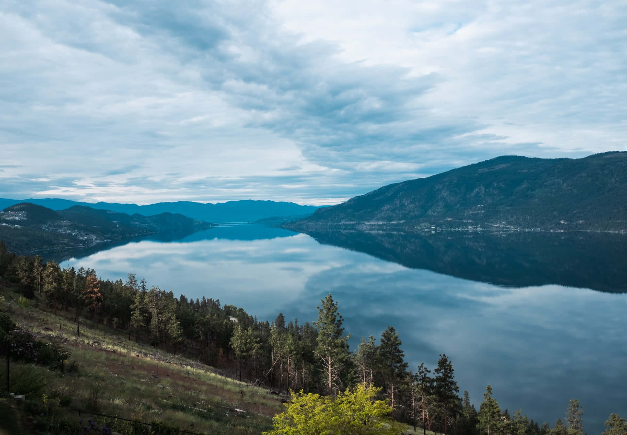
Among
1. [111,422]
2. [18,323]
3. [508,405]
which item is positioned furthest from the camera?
[508,405]

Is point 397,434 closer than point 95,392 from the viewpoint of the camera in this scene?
No

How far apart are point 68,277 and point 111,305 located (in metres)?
10.3

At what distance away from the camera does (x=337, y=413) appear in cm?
1623

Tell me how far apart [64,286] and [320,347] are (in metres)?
57.1

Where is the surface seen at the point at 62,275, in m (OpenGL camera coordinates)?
(-54.49, -12.51, -70.62)

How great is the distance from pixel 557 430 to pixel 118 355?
209 ft

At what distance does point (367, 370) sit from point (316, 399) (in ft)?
112

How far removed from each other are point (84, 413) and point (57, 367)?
29.4 feet

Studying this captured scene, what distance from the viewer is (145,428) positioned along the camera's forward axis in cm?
1162

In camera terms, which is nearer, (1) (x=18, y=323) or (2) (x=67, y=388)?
(2) (x=67, y=388)

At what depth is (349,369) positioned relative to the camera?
180 ft

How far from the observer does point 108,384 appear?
60.4 feet

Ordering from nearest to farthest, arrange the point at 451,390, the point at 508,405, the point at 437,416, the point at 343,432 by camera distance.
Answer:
the point at 343,432
the point at 451,390
the point at 437,416
the point at 508,405

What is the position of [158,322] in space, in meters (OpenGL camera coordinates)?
(-32.85, -22.28, -68.81)

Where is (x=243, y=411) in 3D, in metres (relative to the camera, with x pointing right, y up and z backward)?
(-4.88, -13.55, -22.67)

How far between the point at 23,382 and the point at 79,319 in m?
64.9

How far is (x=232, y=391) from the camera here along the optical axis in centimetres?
3200

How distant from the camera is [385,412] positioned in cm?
1767

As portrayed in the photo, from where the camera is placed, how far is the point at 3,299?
37.4 meters

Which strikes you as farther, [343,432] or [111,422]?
[343,432]

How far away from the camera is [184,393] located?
23.1 meters

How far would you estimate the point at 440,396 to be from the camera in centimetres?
4322
